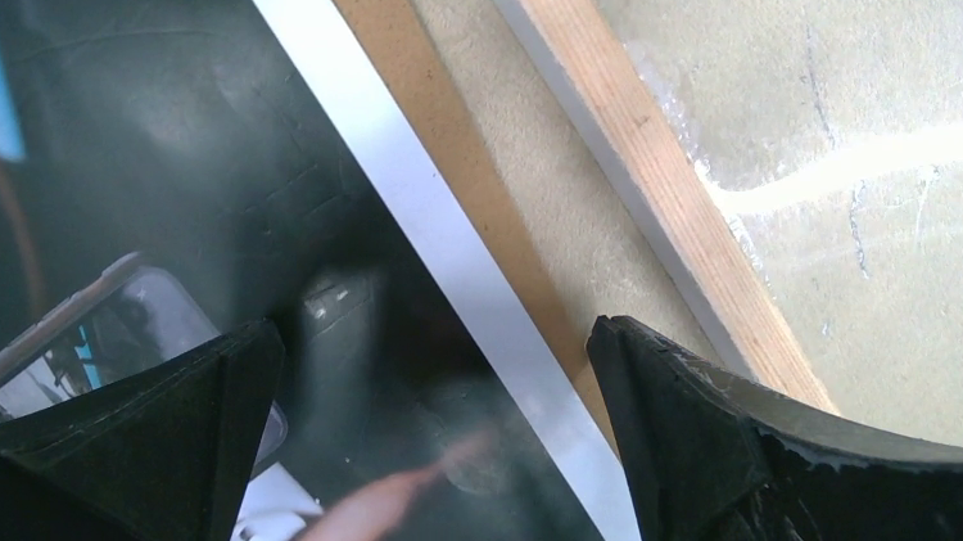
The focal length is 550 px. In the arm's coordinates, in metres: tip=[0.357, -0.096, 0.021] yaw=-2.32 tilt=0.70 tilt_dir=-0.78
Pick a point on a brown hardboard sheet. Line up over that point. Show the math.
Brown hardboard sheet: pixel (424, 117)
Going straight down, the gripper lands at: (440, 325)
Gap right in the picture ≈ -0.004 m
Gap up in the picture ≈ 0.056 m
Picture right, in the arm's axes = (cos(yaw), sin(yaw)) = (cos(-2.32), sin(-2.32)) = (-0.681, -0.732)
Picture up, in the arm's axes = (-sin(yaw), cos(yaw)) = (0.732, -0.681)
Move = gap right × picture right + gap up × picture up = -0.004 × (-0.681, -0.732) + 0.056 × (0.732, -0.681) = (0.044, -0.035) m
Target = tip + move = (0.357, -0.096) + (0.044, -0.035) = (0.401, -0.131) m
Length of the move = √(0.044² + (-0.035)²) = 0.056 m
Lined up to begin with (within 0.02 m)? 0.056 ≥ 0.02, so no
